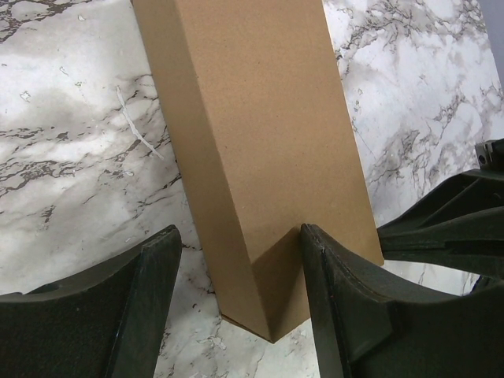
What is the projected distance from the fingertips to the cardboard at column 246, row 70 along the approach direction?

49 mm

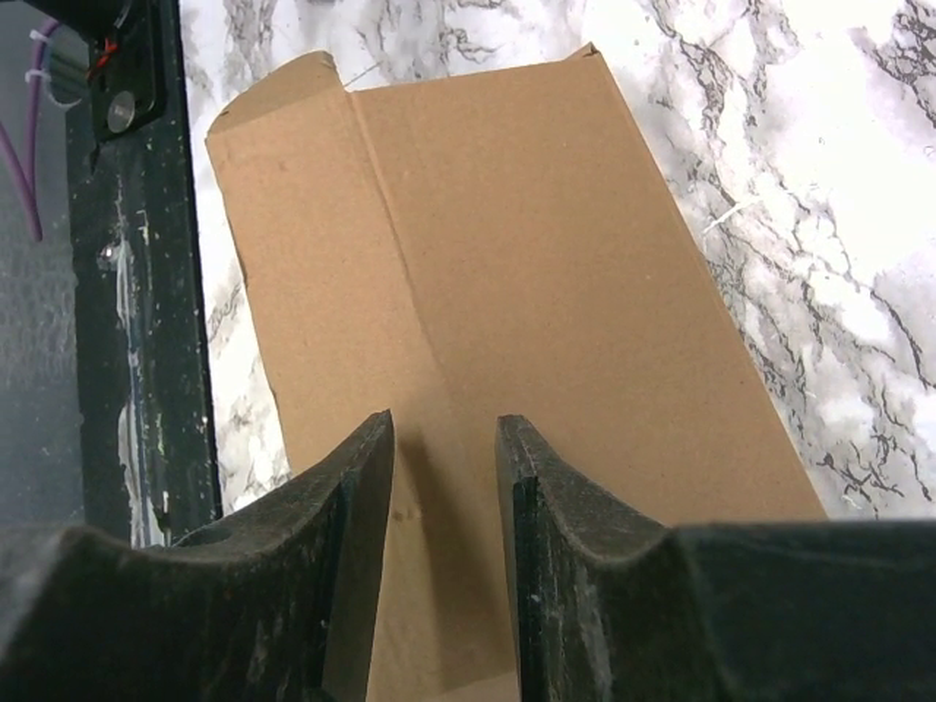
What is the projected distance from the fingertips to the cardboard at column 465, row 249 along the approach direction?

52 mm

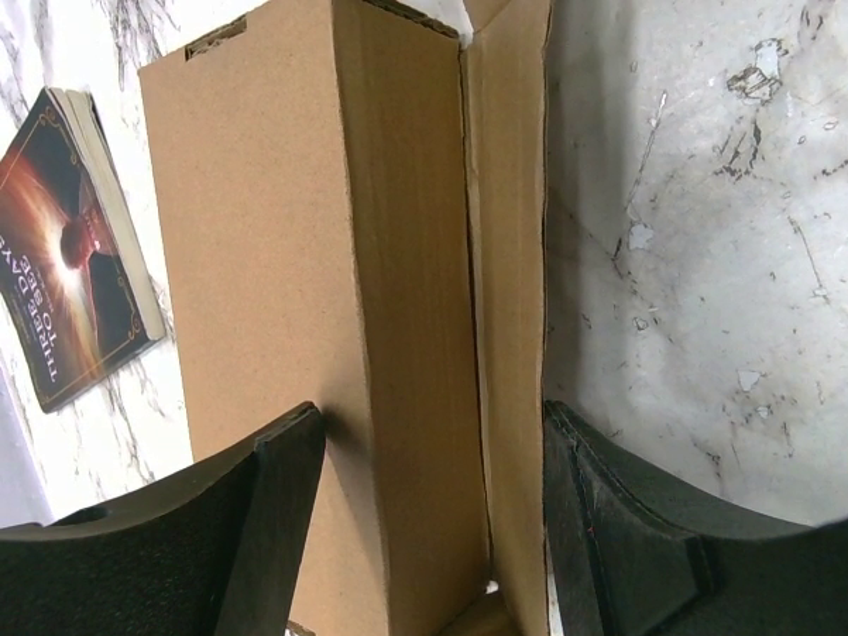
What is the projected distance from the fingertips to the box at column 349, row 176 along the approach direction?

32 mm

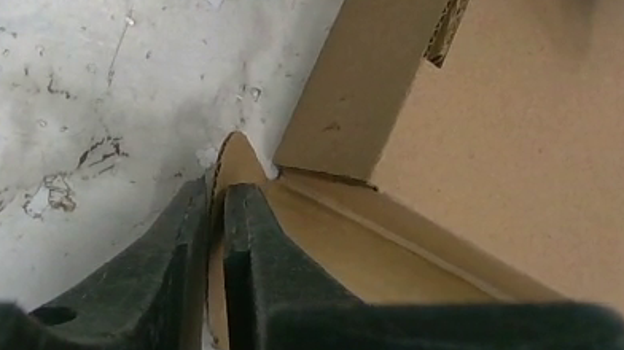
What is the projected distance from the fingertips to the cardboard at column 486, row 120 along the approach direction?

11 mm

